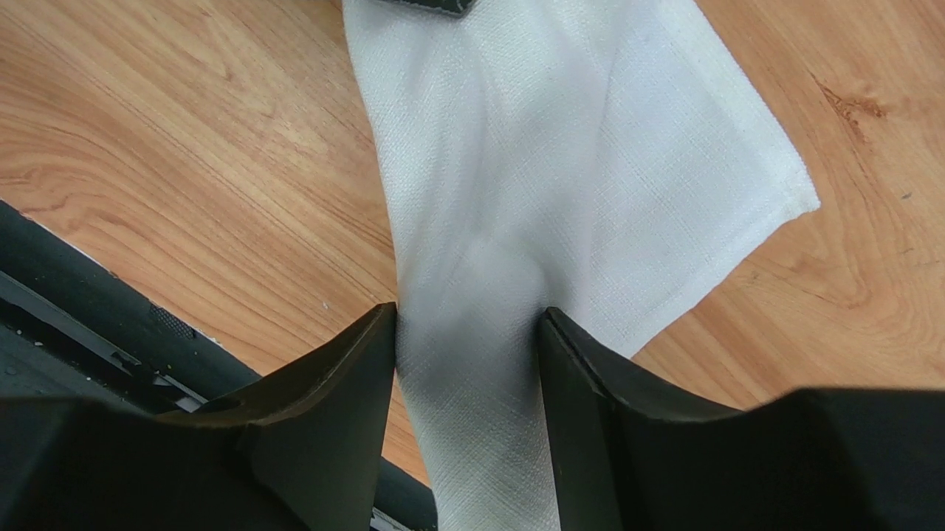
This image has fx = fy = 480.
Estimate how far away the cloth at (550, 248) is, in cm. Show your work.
Physical span: about 14.0 cm
Opposite edges: (397, 272), (812, 209)
Span in pixels = sqrt((812 - 397)^2 + (272 - 209)^2) = 420 px
Distance = focal length * physical span / span in pixels = 480 * 14.0 / 420 = 16.0 cm
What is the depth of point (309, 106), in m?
0.15
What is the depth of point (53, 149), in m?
0.15
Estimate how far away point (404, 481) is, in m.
0.20
